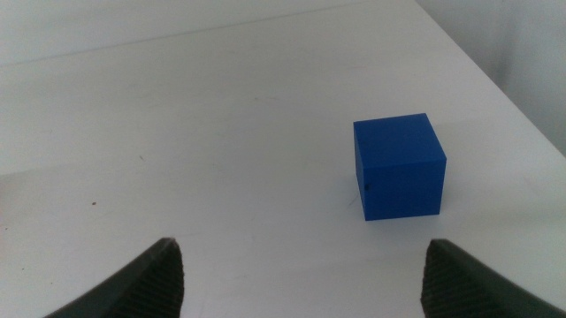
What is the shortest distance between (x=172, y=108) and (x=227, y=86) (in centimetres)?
6.8

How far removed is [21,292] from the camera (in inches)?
10.95

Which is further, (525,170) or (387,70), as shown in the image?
(387,70)

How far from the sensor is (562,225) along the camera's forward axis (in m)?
0.25

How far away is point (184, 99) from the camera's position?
45.5 centimetres

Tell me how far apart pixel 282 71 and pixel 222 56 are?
0.10 m

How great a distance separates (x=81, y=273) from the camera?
28.4 centimetres

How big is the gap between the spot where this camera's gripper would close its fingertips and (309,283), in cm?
14.0

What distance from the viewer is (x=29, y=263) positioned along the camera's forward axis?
298 mm

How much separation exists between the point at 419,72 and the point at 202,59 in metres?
0.28

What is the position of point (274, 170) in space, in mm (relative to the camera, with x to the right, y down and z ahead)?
(-7, 10, 338)

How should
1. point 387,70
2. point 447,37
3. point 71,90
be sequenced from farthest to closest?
point 71,90
point 447,37
point 387,70

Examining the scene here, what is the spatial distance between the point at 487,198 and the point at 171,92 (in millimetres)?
352

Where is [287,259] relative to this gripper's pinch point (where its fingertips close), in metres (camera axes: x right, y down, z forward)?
(-0.003, 0.036, 0.148)

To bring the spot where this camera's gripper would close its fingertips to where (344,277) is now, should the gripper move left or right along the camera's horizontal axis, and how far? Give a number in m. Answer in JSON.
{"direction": "right", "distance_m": 0.032}

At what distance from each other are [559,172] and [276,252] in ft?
0.68

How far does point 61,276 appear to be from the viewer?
0.28 metres

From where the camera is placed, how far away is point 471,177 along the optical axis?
0.29 m

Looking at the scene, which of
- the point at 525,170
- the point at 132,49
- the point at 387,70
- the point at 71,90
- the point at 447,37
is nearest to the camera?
the point at 525,170

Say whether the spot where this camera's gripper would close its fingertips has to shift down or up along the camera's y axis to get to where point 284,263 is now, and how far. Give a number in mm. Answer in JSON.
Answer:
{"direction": "down", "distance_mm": 38}

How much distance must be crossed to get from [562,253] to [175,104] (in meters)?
0.37

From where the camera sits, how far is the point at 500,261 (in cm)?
24.1

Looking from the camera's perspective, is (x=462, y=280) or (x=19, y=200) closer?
(x=462, y=280)

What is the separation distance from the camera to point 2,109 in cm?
50.9

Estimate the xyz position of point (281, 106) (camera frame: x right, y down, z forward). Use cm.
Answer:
(-0.1, -5.4, 41.2)

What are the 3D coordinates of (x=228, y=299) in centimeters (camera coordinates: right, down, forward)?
(-3.4, 8.8, 25.0)

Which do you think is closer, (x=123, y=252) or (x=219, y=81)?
(x=123, y=252)
